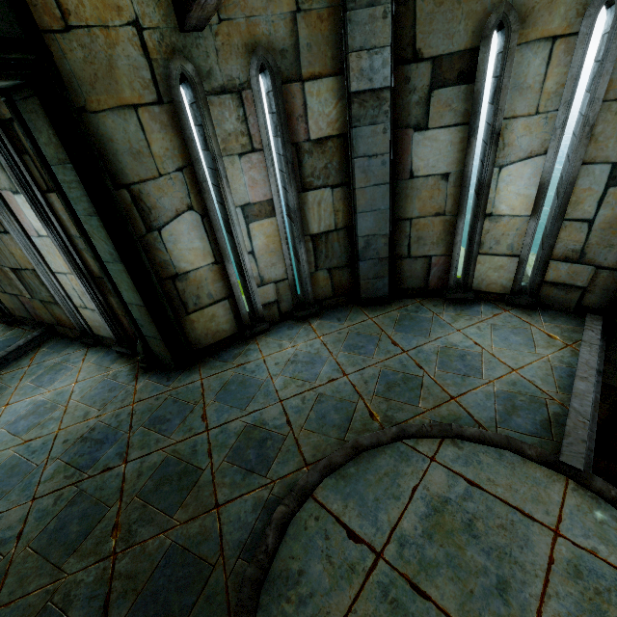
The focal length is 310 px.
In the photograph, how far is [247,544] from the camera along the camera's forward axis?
8.89ft

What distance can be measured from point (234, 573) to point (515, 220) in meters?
5.21

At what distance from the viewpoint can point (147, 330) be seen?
4383mm

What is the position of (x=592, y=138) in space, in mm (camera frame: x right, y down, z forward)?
(3246, -1946, 3527)

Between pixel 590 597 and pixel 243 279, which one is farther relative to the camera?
pixel 243 279

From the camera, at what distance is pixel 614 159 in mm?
3516

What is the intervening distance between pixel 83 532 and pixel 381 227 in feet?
16.4

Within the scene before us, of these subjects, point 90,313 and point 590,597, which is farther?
point 90,313

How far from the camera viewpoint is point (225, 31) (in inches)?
130

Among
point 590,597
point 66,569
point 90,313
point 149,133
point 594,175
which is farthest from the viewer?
point 90,313

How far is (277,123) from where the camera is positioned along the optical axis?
3936mm

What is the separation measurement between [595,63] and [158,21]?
471cm

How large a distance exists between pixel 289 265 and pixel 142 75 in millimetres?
2802

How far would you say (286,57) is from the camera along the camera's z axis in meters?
3.57

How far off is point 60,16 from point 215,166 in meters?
1.72

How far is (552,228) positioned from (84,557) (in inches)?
253

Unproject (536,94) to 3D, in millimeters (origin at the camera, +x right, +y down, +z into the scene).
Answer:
(2624, -2458, 3551)

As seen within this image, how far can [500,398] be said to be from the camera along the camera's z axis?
357 cm

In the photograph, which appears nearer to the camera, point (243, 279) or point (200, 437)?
point (200, 437)

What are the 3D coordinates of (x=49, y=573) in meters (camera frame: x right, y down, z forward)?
(-2.29, 2.34, 2.73)

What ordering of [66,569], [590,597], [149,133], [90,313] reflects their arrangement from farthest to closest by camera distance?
[90,313] → [149,133] → [66,569] → [590,597]

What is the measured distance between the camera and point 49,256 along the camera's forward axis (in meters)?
4.56

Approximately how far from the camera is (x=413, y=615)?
2.21 meters
